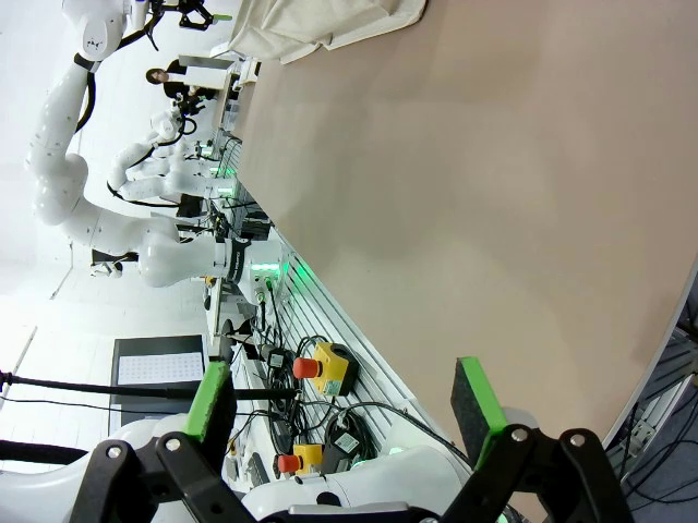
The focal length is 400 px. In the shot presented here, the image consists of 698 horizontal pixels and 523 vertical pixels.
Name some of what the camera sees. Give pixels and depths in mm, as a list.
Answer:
- canvas basket (327,22): 413 mm

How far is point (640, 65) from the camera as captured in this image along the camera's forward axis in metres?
0.150

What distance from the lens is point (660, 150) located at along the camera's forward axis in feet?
0.480

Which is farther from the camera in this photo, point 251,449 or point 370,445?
point 251,449

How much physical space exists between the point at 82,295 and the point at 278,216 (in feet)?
14.921

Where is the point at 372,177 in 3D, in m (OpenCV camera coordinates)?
(0.024, -0.097, 0.408)

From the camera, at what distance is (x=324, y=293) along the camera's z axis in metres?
0.845

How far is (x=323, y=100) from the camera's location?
1.842 feet

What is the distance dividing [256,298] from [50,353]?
336.4cm

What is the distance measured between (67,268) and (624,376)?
5.786m

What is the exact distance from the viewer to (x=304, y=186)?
593 mm

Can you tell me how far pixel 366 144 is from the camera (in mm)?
425

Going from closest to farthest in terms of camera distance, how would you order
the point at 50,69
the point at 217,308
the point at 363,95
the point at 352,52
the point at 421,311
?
the point at 421,311 → the point at 363,95 → the point at 352,52 → the point at 217,308 → the point at 50,69

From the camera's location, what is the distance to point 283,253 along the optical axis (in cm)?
111.7

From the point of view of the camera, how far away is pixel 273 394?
2.607ft

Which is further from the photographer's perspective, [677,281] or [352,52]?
[352,52]

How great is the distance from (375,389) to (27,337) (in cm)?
417.1

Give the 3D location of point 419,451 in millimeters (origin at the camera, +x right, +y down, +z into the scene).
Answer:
(89, 233, 463)
